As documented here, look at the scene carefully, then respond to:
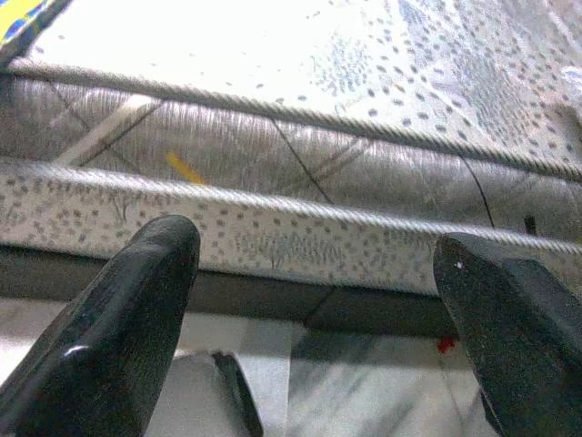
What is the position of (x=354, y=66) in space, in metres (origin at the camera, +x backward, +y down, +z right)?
(-0.276, -0.113, 0.044)

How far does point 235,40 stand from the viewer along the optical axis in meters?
0.264

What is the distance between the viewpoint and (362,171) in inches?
9.92

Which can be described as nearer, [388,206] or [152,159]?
[152,159]

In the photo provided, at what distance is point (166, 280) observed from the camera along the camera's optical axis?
0.074 meters

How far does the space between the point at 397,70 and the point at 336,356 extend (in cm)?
42.8

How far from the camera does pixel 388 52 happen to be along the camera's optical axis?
0.296 m

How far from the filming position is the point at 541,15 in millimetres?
399

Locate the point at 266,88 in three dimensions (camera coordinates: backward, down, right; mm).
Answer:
(-244, -85, -18)

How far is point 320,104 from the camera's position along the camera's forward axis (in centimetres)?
24.8

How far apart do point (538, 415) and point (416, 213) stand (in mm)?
221

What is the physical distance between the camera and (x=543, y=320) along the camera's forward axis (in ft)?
0.199

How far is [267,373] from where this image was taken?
53.0 cm

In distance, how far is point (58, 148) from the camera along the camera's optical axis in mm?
232

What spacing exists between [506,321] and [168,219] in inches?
3.04

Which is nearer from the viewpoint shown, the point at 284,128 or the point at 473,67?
the point at 284,128

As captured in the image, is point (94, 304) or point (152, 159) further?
point (152, 159)

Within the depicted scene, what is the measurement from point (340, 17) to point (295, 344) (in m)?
0.436

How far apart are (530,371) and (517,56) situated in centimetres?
36.5

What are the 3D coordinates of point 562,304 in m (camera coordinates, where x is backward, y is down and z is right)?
(-0.062, 0.014, 0.045)

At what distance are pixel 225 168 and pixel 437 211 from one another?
15.7cm

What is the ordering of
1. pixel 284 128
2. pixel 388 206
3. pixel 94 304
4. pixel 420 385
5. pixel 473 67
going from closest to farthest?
pixel 94 304 < pixel 284 128 < pixel 388 206 < pixel 473 67 < pixel 420 385

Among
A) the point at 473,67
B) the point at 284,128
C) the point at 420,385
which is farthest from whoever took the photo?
the point at 420,385
